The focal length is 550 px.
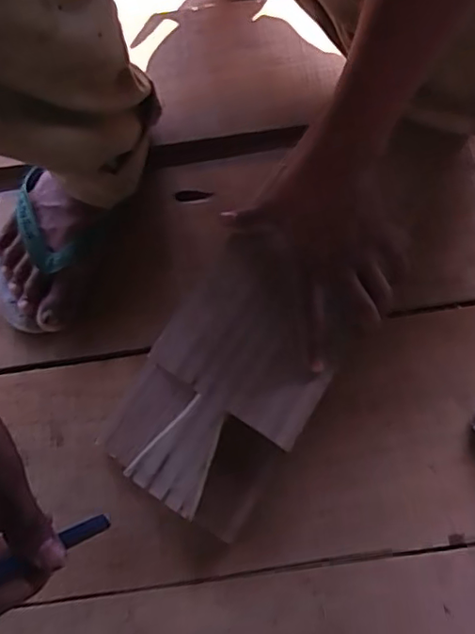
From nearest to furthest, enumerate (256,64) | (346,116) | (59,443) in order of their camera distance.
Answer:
(346,116)
(59,443)
(256,64)

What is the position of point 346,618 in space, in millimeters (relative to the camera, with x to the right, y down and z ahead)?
(84, 226, 456)

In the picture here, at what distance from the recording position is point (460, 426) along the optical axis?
0.484m

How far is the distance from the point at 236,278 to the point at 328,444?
161 millimetres

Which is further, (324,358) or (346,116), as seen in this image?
(324,358)

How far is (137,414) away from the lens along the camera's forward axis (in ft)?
1.588

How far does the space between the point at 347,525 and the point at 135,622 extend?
0.180 m

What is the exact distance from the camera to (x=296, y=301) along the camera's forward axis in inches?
18.07

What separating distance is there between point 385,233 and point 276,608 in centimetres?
30.7

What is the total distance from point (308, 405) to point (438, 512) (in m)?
0.137

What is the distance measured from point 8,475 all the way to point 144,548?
18.2 cm

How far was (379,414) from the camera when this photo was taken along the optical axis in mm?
494

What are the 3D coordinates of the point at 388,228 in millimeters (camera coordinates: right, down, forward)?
(129, -77, 464)

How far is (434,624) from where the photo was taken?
17.72 inches

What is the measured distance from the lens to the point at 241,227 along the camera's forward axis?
0.490m

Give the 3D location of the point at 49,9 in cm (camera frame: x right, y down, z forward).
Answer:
(-8.6, -14.1, 23.9)

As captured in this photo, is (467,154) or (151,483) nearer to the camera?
(151,483)

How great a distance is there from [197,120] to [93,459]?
35.0 cm

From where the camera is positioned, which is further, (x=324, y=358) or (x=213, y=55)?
(x=213, y=55)

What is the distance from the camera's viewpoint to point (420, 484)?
47.8 centimetres

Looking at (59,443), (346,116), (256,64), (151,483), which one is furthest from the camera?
(256,64)

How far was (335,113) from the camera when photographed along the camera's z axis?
1.263ft

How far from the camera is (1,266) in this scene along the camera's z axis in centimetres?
53.4
